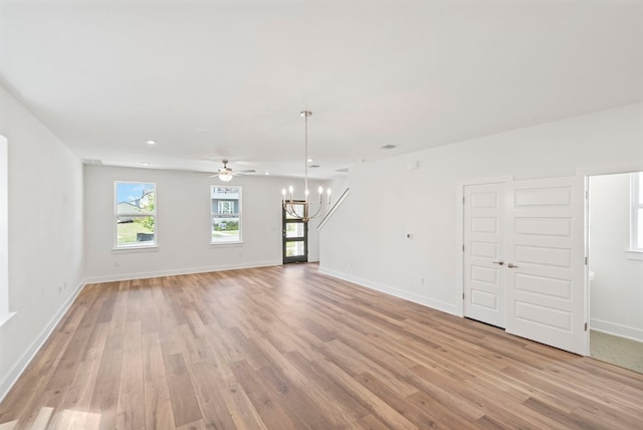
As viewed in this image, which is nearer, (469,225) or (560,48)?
(560,48)

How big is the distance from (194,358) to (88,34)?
9.91 ft

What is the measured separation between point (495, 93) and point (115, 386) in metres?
4.44

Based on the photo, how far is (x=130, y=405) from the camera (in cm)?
237

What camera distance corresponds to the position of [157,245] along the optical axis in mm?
7305

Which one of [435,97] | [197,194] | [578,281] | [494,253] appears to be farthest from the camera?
[197,194]

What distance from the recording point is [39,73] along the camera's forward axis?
228cm

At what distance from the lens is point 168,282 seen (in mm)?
6688

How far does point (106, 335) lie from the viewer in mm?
3789

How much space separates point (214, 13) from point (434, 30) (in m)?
1.30

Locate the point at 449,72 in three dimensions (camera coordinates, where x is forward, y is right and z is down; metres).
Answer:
(2.30, 1.02, -1.13)

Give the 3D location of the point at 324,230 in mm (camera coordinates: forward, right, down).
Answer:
(7852, 68, 424)

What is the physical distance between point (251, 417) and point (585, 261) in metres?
3.82

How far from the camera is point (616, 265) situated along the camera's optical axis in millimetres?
3920

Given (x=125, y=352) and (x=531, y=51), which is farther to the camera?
(x=125, y=352)

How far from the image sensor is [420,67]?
222 cm

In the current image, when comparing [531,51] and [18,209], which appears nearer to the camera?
[531,51]

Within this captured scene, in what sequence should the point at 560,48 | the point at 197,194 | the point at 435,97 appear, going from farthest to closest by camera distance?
the point at 197,194
the point at 435,97
the point at 560,48

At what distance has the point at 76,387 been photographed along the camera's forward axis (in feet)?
8.58

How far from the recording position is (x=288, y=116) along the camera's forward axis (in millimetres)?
3307

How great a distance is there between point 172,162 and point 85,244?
280cm

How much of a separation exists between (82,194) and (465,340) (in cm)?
788

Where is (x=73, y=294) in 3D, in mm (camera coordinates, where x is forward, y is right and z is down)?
(5359, -4601, 1484)
